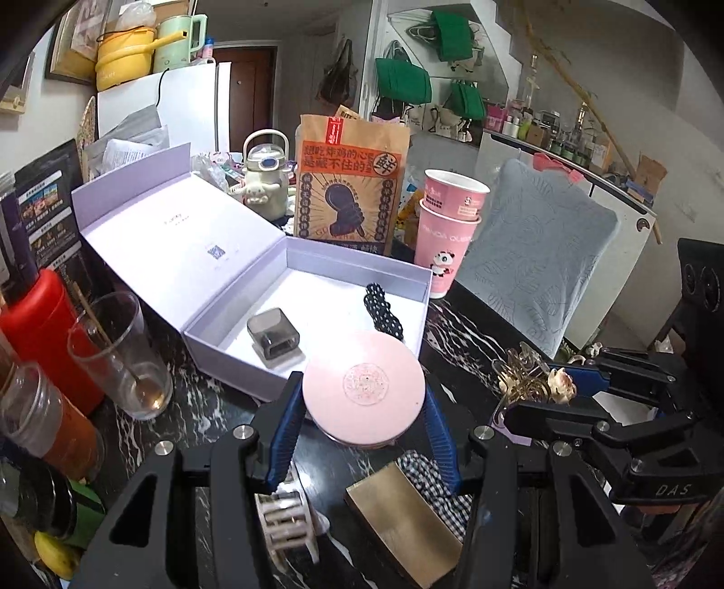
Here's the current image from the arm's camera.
distance from camera to the lilac box at pixel (235, 363)	0.226 m
lens-to-table at pixel (217, 408) distance	0.237 m
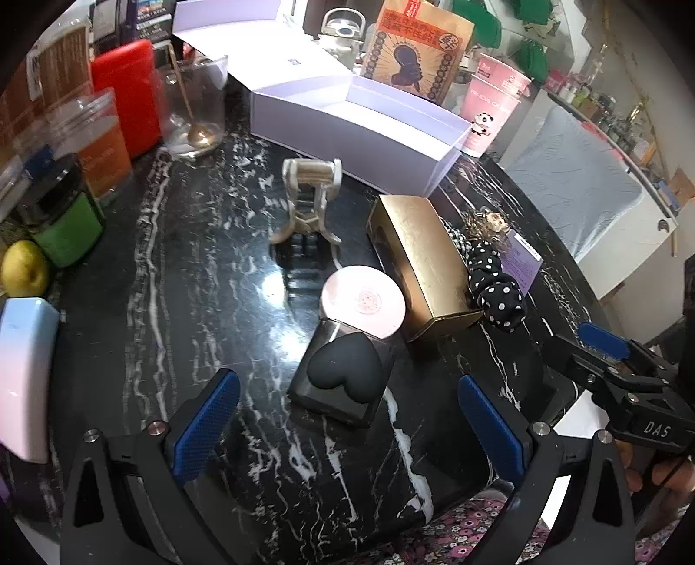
distance from camera to the heart-shaped sponge case at pixel (343, 374)	0.114 m
lens-to-surface at (402, 97) distance	0.334 m
